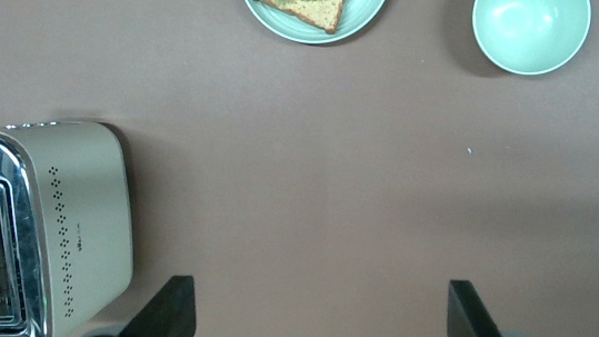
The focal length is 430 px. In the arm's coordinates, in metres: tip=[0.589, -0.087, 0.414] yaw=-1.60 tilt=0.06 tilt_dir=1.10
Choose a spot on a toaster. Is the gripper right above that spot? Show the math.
Toaster: pixel (60, 205)
Where the gripper would land: (359, 167)
Offset right in the picture ≈ -0.315 m
Offset up in the picture ≈ -0.019 m
Picture right, in the arm's axes = (cos(yaw), sin(yaw)) = (cos(-1.60), sin(-1.60)) = (-0.029, -1.000)
Picture up, in the arm's axes = (-sin(yaw), cos(yaw)) = (1.000, -0.029)
Move = offset right * picture right + offset up * picture up = -0.315 * (-0.029, -1.000) + (-0.019) * (1.000, -0.029) = (-0.010, 0.316) m
Goal = tip + move = (0.589, -0.087) + (-0.010, 0.316) = (0.579, 0.229) m
Distance to move = sqrt((-0.010)^2 + 0.316^2) = 0.316 m
Lined up (within 0.02 m)? 0.316 >= 0.02, so no
